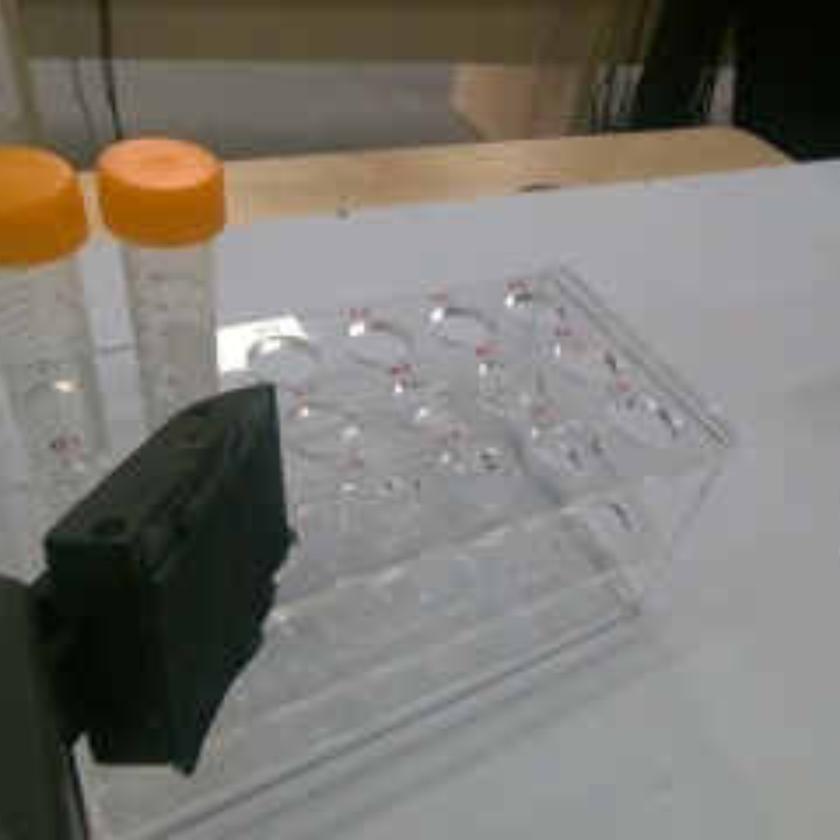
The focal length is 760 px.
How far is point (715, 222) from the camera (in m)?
0.441
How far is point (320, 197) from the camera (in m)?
0.417
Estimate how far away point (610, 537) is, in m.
0.205
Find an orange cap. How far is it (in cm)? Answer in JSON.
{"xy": [162, 201], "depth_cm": 12.9}
